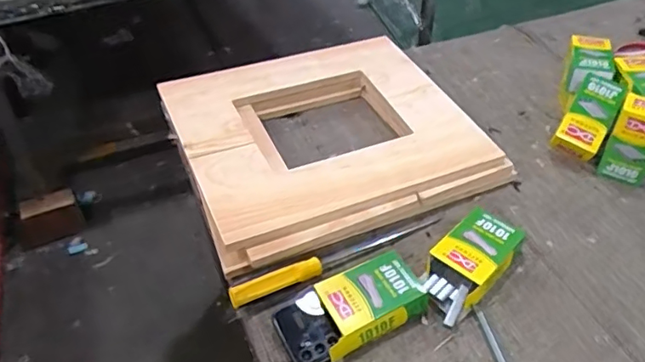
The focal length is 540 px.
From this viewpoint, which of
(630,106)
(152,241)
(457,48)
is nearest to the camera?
(630,106)

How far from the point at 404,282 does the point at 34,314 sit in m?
1.03

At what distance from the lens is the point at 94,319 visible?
1265 millimetres

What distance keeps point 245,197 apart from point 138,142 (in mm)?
1032

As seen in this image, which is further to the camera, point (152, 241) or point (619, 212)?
point (152, 241)

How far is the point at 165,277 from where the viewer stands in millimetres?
1346

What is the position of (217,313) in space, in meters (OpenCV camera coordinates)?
(-0.237, 0.301, 1.238)

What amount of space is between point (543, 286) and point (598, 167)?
25.5 cm

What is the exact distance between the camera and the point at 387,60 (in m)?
0.99

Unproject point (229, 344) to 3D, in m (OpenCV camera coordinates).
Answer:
(-0.200, 0.353, 1.179)

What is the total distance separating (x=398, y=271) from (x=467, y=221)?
0.399 ft

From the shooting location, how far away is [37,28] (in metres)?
2.24

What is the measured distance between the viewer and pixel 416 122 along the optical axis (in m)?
0.84

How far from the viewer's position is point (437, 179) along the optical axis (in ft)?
2.42

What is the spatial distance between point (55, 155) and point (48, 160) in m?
0.03

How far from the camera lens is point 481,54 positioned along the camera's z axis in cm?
105.5

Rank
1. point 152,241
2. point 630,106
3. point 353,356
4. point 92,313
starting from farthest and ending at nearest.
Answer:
point 152,241 > point 92,313 > point 630,106 > point 353,356

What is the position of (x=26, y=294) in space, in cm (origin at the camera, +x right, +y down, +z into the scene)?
(-71.1, 27.3, 134.1)

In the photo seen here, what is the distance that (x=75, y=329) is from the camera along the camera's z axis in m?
1.25

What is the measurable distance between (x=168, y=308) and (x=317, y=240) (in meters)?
0.73

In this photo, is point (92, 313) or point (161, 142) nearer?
point (92, 313)

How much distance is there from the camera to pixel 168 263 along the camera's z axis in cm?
137.4

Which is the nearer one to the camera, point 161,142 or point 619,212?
point 619,212
